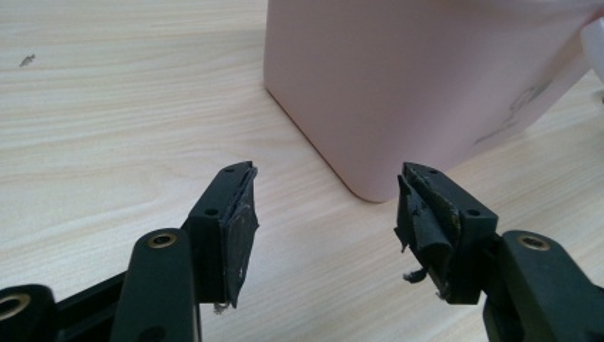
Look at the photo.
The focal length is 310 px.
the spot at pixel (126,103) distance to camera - 0.216m.
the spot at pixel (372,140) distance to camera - 0.165m.
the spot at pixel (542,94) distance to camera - 0.203m.
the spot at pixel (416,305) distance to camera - 0.159m.
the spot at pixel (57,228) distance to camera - 0.153m.
